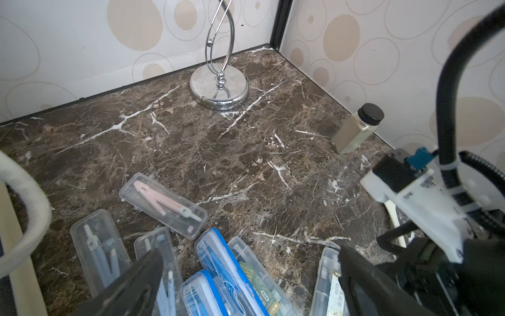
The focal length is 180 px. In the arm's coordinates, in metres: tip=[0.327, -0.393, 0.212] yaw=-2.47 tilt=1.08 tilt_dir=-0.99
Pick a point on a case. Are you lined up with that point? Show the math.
Case: pixel (176, 212)
Spot straight below the gripper: (229, 274)
Error right in the picture ~ -0.085 m
Error up in the picture ~ 0.079 m
Picture right, in the arm's axes = (cos(yaw), sin(yaw)) = (cos(-2.47), sin(-2.47)) = (-0.783, -0.622)
Picture up, in the arm's axes = (-sin(yaw), cos(yaw)) = (0.622, -0.783)
Move = error right * picture right + error up * picture up = -0.085 * (-0.783, -0.622) + 0.079 * (0.622, -0.783) = (0.116, -0.009) m
New position = tip + move = (0.327, -0.393) + (0.116, -0.009) = (0.443, -0.402) m
Length of the move = sqrt(0.116**2 + (-0.009)**2) = 0.116 m
Lined up (within 0.02 m)? 0.116 >= 0.02, so no
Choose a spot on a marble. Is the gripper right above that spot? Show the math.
Marble: pixel (253, 161)
Spot straight below the gripper: (229, 274)
Error right in the picture ~ 0.040 m
Error up in the picture ~ 0.183 m
Picture right, in the arm's axes = (cos(yaw), sin(yaw)) = (cos(-2.47), sin(-2.47)) = (-0.783, -0.622)
Picture up, in the arm's axes = (-sin(yaw), cos(yaw)) = (0.622, -0.783)
Move = error right * picture right + error up * picture up = 0.040 * (-0.783, -0.622) + 0.183 * (0.622, -0.783) = (0.083, -0.168) m
New position = tip + move = (0.327, -0.393) + (0.083, -0.168) = (0.410, -0.561) m
Length of the move = sqrt(0.083**2 + (-0.168)**2) = 0.187 m
Lined up (within 0.02 m)? 0.187 >= 0.02, so no
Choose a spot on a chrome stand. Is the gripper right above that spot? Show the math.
Chrome stand: pixel (220, 93)
Spot straight below the gripper: (229, 274)
Error right in the picture ~ -0.042 m
Error up in the picture ~ 0.334 m
Picture right, in the arm's axes = (cos(yaw), sin(yaw)) = (cos(-2.47), sin(-2.47)) = (-0.783, -0.622)
Picture up, in the arm's axes = (-sin(yaw), cos(yaw)) = (0.622, -0.783)
Move = error right * picture right + error up * picture up = -0.042 * (-0.783, -0.622) + 0.334 * (0.622, -0.783) = (0.241, -0.235) m
New position = tip + move = (0.327, -0.393) + (0.241, -0.235) = (0.568, -0.628) m
Length of the move = sqrt(0.241**2 + (-0.235)**2) = 0.337 m
Lined up (within 0.02 m)? 0.337 >= 0.02, so no
